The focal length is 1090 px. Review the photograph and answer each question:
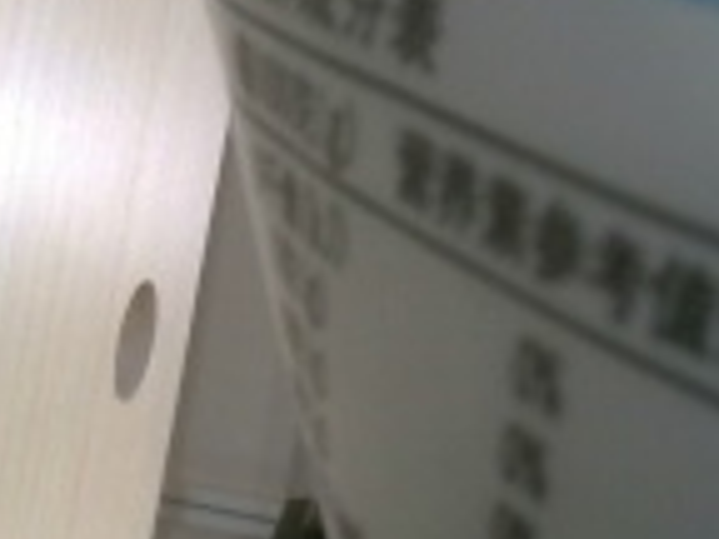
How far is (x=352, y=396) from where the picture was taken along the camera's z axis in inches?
2.57

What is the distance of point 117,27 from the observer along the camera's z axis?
0.376m

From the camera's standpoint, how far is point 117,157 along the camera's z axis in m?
0.393

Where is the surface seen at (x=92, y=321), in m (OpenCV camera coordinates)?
(-0.090, 0.019, 0.390)

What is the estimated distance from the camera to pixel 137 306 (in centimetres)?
43.9

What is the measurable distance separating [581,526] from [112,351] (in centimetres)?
37.2

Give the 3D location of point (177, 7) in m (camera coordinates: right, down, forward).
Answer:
(-0.067, -0.098, 0.433)

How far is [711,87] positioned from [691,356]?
0.013 metres

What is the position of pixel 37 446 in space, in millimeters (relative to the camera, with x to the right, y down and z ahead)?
(-100, 57, 357)

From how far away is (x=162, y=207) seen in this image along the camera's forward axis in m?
0.454

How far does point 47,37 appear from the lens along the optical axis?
0.321 m

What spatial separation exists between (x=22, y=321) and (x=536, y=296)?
0.973 ft

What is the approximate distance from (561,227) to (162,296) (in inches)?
16.90

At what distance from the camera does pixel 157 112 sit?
0.428 m

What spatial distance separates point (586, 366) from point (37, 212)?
0.294 m

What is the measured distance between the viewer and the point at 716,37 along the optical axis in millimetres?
48

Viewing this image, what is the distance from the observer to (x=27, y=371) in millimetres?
340
